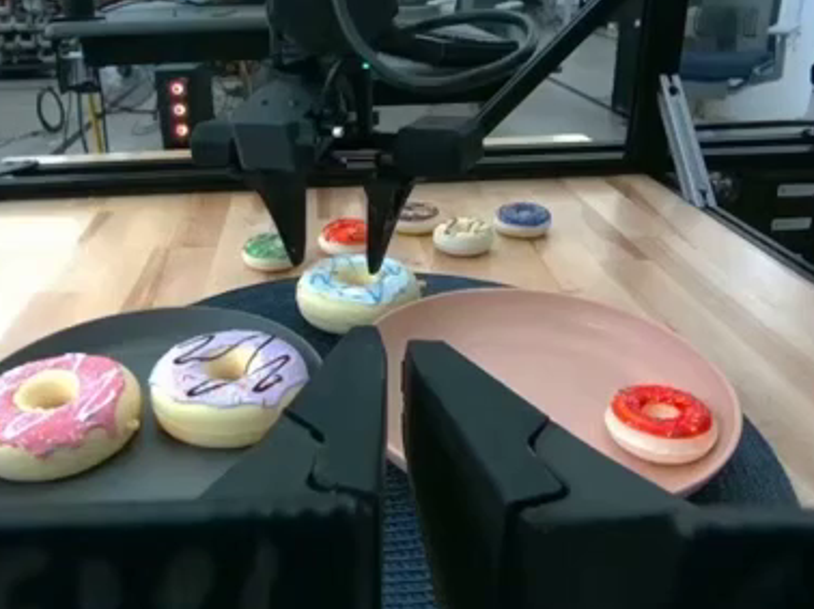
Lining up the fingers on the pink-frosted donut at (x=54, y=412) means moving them 0.149 meters to the left and 0.141 meters down.
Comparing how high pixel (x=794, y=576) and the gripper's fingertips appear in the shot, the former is lower.
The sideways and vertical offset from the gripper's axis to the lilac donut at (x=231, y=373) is 0.065 meters to the left and 0.135 meters down.
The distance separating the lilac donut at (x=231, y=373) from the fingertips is 0.269 meters.
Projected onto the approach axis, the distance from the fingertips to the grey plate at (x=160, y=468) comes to 0.185 meters.
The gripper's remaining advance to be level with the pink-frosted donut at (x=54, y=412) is 0.195 meters.
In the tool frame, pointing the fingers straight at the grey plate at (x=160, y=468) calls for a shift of 0.096 meters to the left and 0.166 meters down.
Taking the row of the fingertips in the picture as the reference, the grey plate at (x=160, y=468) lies below it.
